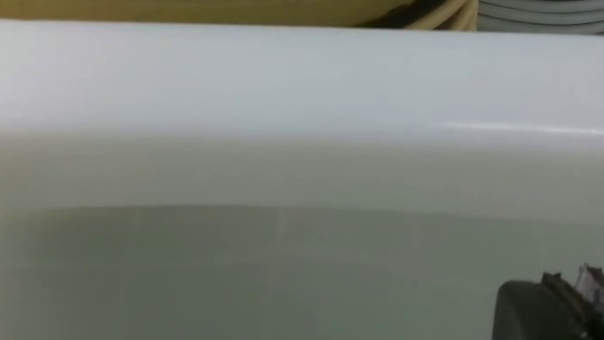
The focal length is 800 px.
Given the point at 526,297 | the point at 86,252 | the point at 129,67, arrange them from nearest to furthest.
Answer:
the point at 526,297 < the point at 129,67 < the point at 86,252

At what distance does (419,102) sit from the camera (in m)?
0.133

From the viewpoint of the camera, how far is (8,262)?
175 millimetres

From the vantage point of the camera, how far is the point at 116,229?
16.2cm

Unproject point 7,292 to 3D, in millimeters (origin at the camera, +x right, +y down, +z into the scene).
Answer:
(-69, 29, 186)

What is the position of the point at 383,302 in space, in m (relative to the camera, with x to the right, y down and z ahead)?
(0.018, 0.030, 0.185)

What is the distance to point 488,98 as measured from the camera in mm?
134

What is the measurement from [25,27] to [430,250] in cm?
9.1

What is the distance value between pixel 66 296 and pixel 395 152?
0.096 meters

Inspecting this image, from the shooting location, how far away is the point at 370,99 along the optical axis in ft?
0.436

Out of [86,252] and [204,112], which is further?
[86,252]

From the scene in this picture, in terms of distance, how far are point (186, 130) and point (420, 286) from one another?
0.074 m

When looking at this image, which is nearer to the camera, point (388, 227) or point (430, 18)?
point (388, 227)

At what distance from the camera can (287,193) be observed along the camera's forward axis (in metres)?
0.137

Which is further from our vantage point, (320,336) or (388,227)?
(320,336)

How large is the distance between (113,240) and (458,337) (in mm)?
88

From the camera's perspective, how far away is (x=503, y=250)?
16.4 cm

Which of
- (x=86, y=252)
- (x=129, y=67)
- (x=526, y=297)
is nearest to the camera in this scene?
(x=526, y=297)

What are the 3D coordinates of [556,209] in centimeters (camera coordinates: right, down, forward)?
(4.3, 0.7, 13.9)

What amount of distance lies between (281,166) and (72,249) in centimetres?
6.1

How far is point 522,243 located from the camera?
161mm

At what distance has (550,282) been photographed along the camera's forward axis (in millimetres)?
115

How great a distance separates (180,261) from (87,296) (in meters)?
0.030
